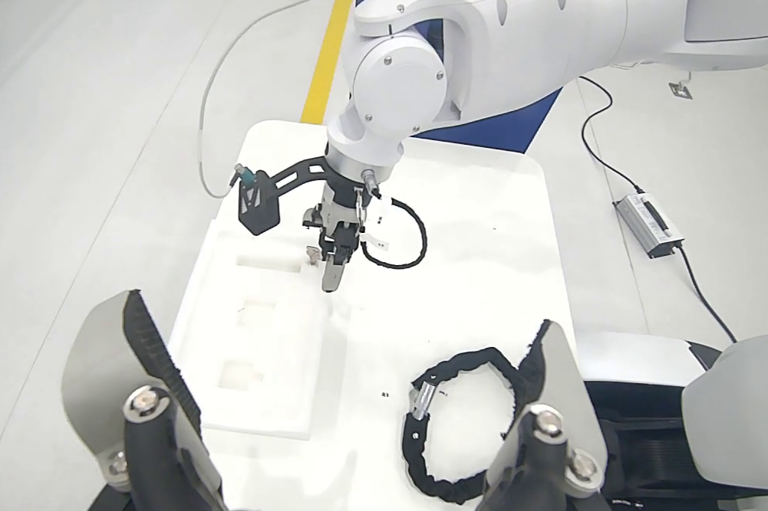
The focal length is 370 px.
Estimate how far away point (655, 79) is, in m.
2.030
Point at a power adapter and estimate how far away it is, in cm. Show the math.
Location: (658, 237)
Opposite edges: (629, 195), (670, 253)
Apparent size = √((670 - 629)² + (253 - 195)²) = 71 px
Physical size ≈ 28.4 cm
Depth = focal length · physical size / apparent size = 370 · 28.4 / 71 = 148.0 cm
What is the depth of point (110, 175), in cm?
143.4
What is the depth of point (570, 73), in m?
0.298
